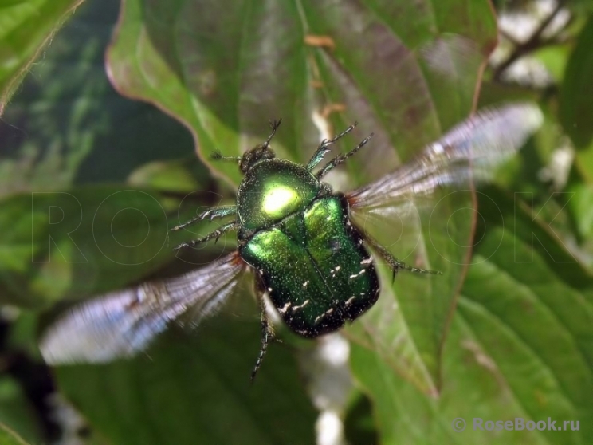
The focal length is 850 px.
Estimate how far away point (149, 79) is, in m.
0.076
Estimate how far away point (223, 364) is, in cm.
9.6
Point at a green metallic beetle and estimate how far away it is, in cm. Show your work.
Position in the image: (292, 244)
Edge pixels: (49, 360), (539, 120)
Span in the image = √((539 − 49)² + (360 − 120)²) = 546 px
True span ≈ 4.8 cm
Distance from the camera = focal length × true span ÷ span in the image = 850 × 4.8 ÷ 546 = 7.5 cm
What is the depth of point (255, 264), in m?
0.075
